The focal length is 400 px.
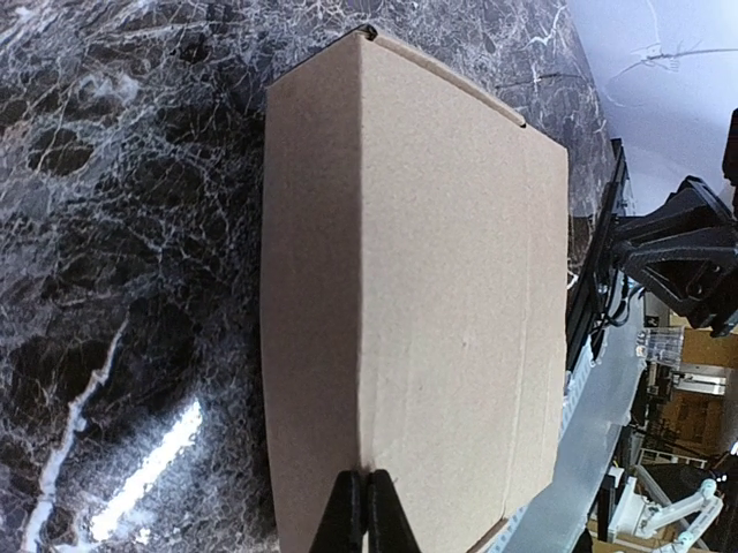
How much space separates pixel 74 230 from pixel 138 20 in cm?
7.2

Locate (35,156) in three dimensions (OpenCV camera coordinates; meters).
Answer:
(-0.093, -0.035, 0.083)

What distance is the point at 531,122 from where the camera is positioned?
27.6cm

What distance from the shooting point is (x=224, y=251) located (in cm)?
12.7

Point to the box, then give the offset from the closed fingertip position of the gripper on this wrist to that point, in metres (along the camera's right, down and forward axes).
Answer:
(439, 288), offset (0.019, -0.051, 0.011)

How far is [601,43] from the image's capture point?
0.425 m

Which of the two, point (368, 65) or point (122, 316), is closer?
point (368, 65)

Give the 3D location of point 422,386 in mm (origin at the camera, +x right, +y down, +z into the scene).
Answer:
(16, 28, 100)

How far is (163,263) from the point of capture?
113 mm

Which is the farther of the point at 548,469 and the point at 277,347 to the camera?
the point at 548,469

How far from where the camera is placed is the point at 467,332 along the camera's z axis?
11.4cm

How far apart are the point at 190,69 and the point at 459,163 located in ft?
0.306

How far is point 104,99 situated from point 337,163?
3.08 inches

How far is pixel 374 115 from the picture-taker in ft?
0.282

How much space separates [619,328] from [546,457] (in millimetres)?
449

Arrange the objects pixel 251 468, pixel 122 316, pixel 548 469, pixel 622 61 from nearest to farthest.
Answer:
pixel 122 316
pixel 251 468
pixel 548 469
pixel 622 61

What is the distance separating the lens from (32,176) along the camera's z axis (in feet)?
0.274

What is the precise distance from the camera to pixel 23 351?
0.275 feet
